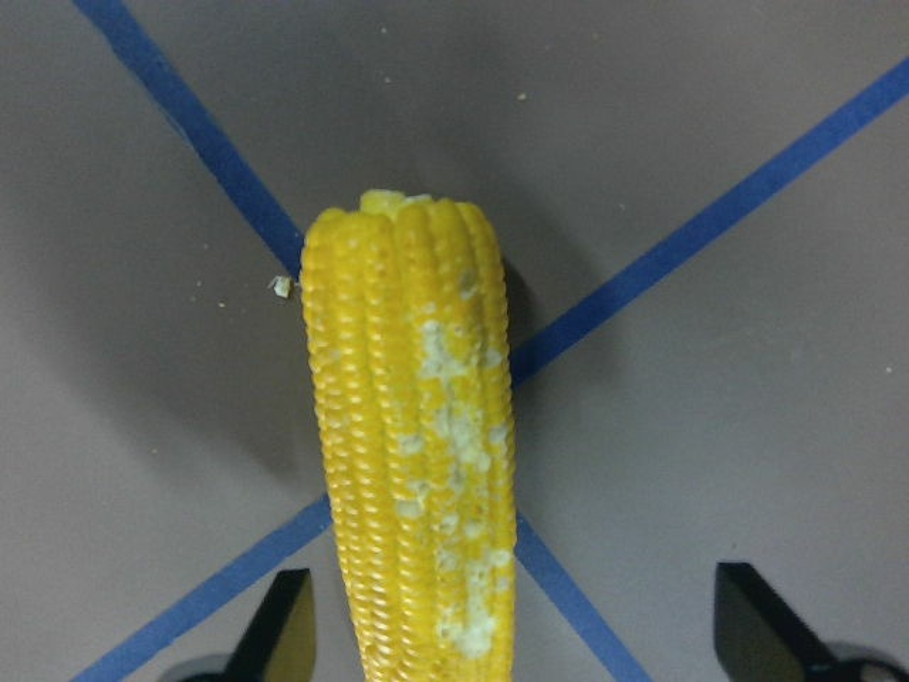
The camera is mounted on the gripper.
[request] Lining up with the corn — what's the left/right and up/down move for the gripper?
[reply] The offset is 0.023 m left and 0.031 m up.
